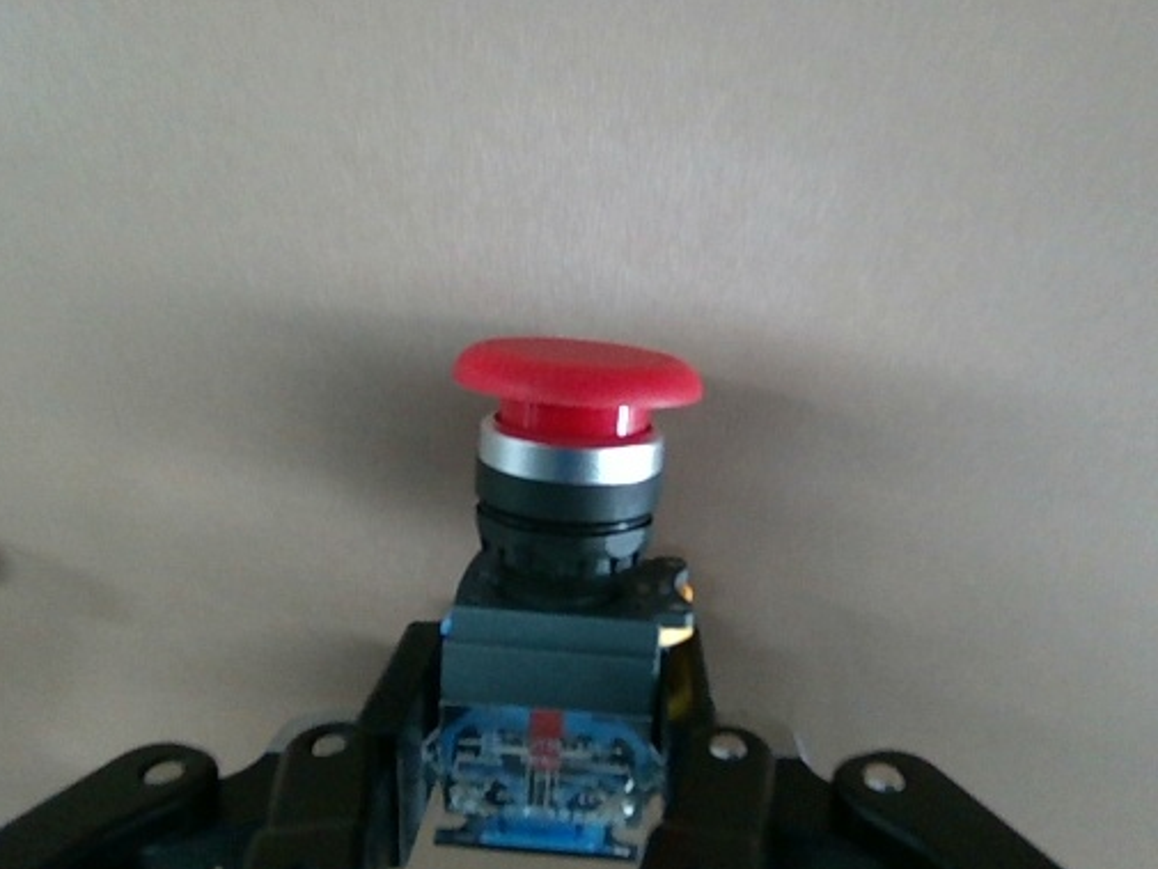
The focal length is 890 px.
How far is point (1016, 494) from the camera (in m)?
0.168
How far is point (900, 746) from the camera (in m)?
0.173
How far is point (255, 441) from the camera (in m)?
0.172
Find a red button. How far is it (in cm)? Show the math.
Location: (576, 393)
Endpoints: (458, 381), (686, 404)
Span in pixels = √((686 - 458)² + (404 - 381)²) = 229 px
Real span ≈ 3.6 cm
Distance = focal length · real span / span in pixels = 890 · 3.6 / 229 = 14.0 cm
